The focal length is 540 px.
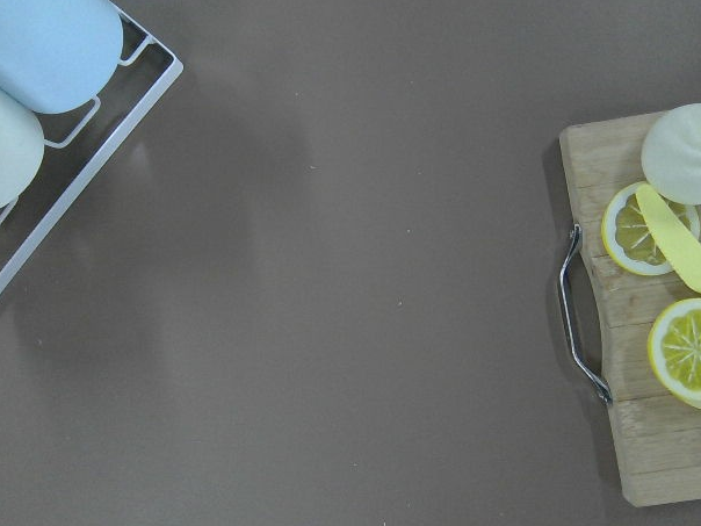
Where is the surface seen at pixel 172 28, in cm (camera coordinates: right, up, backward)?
(-12.6, 16.7, -38.2)

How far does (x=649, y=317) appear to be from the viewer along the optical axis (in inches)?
13.06

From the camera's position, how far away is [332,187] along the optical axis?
14.47 inches

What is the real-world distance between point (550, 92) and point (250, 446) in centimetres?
31.0

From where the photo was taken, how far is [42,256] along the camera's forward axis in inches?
14.89

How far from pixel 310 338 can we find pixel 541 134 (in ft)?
0.676

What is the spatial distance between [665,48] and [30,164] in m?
0.400

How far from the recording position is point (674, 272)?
0.331 m

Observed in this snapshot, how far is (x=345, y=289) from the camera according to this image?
14.27 inches

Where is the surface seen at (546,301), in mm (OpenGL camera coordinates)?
(128, -25, -353)

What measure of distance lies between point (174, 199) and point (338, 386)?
0.171 metres

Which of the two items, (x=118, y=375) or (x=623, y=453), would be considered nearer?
(x=623, y=453)

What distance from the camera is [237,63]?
37.7 centimetres

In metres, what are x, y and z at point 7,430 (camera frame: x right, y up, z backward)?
(-0.237, -0.116, -0.372)

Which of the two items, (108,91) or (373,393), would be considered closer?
(373,393)

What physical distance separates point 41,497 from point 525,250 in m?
0.367

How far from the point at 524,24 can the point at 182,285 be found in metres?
0.292

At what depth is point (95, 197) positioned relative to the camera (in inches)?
14.89

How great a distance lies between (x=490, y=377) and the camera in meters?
0.352

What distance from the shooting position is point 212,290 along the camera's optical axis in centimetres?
36.8
